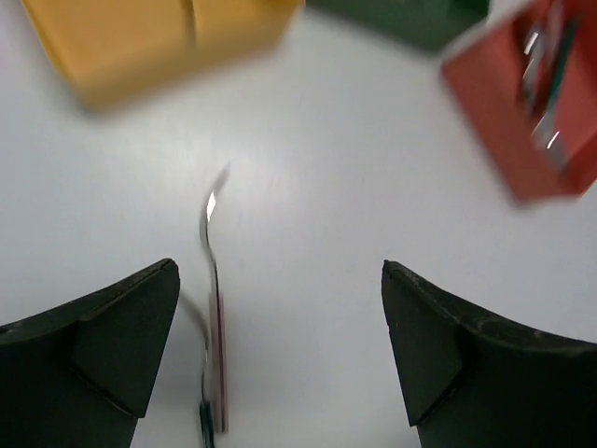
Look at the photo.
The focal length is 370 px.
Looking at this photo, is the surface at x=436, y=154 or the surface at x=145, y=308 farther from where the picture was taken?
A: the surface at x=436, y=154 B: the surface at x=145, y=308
A
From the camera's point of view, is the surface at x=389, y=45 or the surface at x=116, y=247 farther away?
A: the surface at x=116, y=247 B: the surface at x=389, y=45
B
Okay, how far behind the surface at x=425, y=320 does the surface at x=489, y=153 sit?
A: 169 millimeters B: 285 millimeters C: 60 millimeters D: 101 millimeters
B
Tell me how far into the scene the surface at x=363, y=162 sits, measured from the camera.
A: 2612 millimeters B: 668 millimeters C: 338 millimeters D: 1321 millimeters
C
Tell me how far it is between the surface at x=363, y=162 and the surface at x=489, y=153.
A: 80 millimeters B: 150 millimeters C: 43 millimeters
B
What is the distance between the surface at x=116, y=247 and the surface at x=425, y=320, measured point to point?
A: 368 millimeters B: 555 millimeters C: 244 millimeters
C
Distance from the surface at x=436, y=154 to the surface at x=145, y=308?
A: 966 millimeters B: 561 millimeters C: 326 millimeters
C
